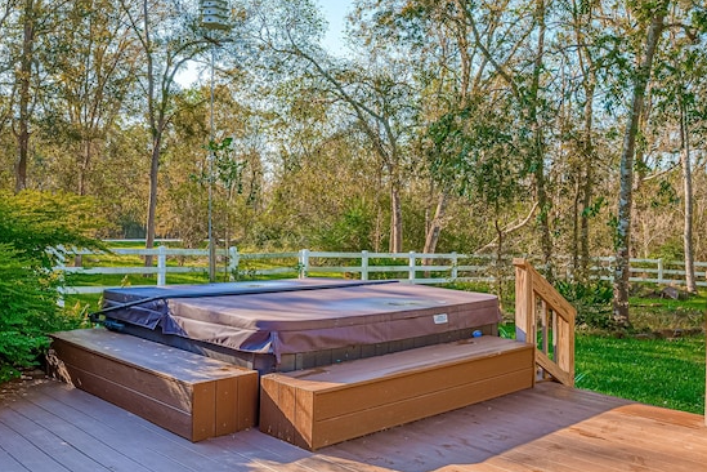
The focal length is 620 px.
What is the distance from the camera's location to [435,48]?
39.2 ft

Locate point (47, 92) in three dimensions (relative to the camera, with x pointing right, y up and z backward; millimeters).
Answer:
(-6318, 2960, -12633)

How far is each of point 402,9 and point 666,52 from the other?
433 centimetres

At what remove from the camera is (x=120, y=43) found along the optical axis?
47.9ft

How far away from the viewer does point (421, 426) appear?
345 cm

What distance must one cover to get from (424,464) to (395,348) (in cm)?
116

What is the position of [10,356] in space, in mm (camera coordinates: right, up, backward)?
(-2178, -765, -3929)

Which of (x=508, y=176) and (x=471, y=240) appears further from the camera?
(x=471, y=240)

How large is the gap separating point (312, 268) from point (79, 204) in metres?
5.75

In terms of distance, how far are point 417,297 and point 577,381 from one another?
5.92 ft

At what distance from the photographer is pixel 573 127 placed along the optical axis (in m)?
8.37

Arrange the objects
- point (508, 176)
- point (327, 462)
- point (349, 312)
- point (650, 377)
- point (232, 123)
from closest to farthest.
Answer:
point (327, 462) → point (349, 312) → point (650, 377) → point (508, 176) → point (232, 123)

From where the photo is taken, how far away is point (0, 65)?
12150 millimetres

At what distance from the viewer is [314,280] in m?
6.03

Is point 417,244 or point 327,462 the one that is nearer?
point 327,462

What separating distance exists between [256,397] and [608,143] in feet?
26.0

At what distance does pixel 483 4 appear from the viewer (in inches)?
401

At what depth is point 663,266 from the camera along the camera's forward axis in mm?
15944

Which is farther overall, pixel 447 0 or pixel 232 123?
pixel 232 123

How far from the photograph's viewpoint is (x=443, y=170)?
837cm

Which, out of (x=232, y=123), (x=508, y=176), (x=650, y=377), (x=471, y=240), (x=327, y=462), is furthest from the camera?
(x=232, y=123)

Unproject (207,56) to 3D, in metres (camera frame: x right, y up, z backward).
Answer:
(-3.34, 4.13, -14.12)

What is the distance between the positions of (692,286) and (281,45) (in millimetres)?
10148
